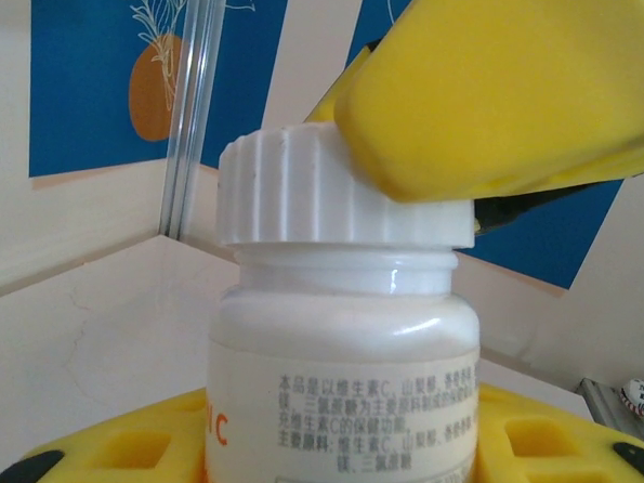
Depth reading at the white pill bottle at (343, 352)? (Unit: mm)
52
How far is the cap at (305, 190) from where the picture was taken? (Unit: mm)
54
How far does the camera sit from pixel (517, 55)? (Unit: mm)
45
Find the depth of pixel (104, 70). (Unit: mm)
535
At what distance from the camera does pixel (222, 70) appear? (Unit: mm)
690
